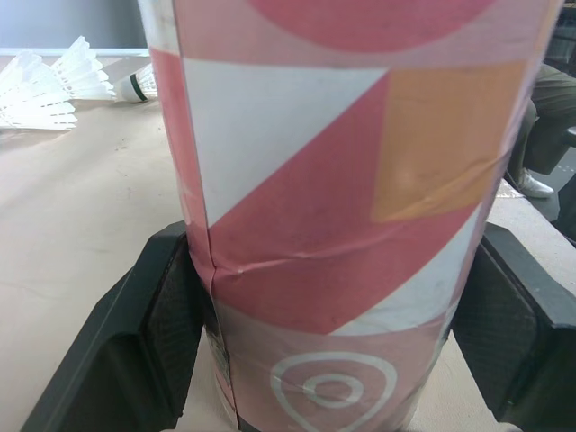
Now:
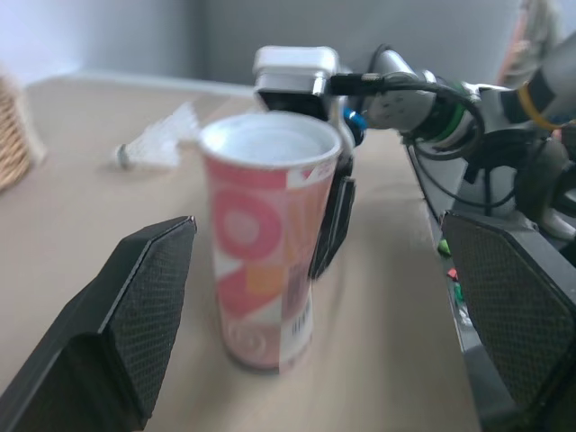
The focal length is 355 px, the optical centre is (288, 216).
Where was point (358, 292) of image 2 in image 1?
hidden
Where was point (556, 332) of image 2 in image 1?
on the gripper
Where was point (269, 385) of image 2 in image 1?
out of view
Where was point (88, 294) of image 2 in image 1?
on the gripper
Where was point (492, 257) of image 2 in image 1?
on the gripper
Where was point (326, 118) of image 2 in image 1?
out of view
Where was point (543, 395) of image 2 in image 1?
on the gripper
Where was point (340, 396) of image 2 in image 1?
out of view
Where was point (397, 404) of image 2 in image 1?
out of view
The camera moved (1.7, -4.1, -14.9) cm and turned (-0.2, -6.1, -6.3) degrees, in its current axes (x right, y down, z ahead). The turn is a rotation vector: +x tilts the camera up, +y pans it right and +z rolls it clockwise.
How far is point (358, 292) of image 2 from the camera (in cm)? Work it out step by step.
Match in image 1: hidden, so can't triangulate
Depth by eye: about 29.2 cm
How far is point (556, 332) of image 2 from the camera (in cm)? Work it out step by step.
Match in image 1: it moves with the camera, so can't triangulate
Depth by eye: about 6.0 cm
